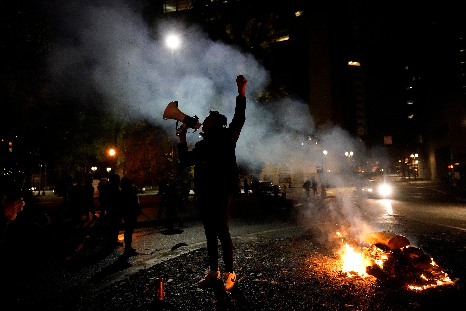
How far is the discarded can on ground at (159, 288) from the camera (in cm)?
201.8
